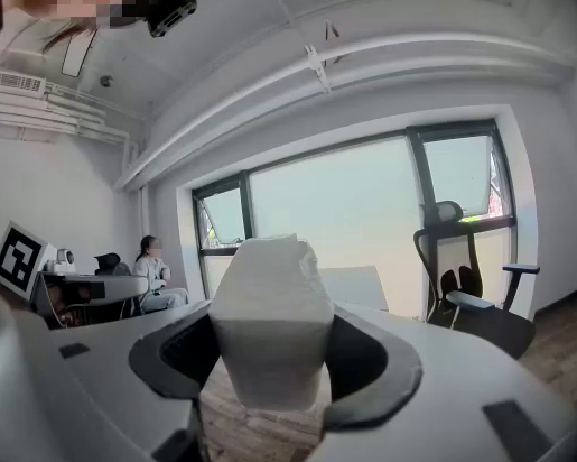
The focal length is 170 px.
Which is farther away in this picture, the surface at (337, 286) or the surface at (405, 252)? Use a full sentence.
Of the two, the surface at (337, 286) and the surface at (405, 252), the farther is the surface at (405, 252).
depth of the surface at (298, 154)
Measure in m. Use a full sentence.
The surface at (298, 154) sits 1.47 m from the camera.
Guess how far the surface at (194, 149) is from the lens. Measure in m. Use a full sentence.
The estimated depth of the surface at (194, 149) from the camera is 1.35 m.
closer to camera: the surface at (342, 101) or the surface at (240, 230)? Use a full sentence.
Comparing the surface at (342, 101) with the surface at (240, 230), the nearer to the camera is the surface at (342, 101).
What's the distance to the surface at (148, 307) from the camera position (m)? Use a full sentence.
The surface at (148, 307) appears at a camera distance of 1.24 m.
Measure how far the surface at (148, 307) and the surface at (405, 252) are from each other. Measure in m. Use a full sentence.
The straight-line distance between the surface at (148, 307) and the surface at (405, 252) is 2.36 m.
